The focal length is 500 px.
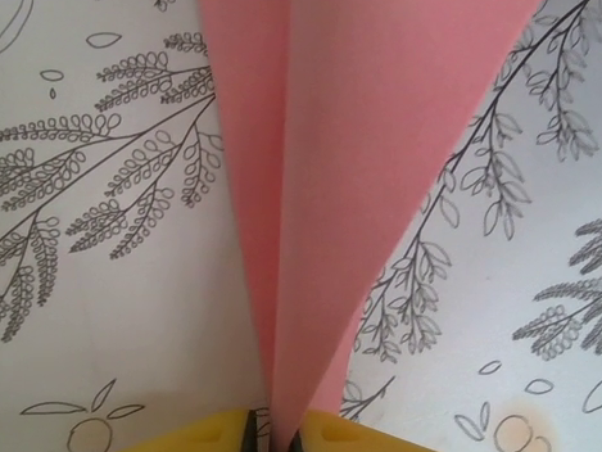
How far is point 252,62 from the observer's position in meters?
0.11

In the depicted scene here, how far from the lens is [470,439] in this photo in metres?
0.11

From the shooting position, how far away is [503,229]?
0.12 m

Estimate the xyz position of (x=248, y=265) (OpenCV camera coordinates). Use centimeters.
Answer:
(-1.1, 0.8, 10.2)

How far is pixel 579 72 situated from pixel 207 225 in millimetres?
97

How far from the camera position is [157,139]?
0.10 metres

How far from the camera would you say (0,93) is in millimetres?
99

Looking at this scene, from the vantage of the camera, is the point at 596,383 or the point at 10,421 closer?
the point at 10,421

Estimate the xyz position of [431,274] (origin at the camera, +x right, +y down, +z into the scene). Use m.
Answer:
(0.028, 0.011, 0.111)

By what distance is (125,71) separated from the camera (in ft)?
0.34

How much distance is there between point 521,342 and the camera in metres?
0.11

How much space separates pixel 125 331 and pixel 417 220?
0.07m

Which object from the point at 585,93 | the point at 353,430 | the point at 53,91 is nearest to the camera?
the point at 353,430

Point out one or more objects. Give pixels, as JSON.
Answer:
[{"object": "paper plane", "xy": [362, 132]}]

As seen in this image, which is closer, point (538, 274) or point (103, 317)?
point (103, 317)

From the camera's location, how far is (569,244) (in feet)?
0.39

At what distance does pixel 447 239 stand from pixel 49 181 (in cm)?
8.5
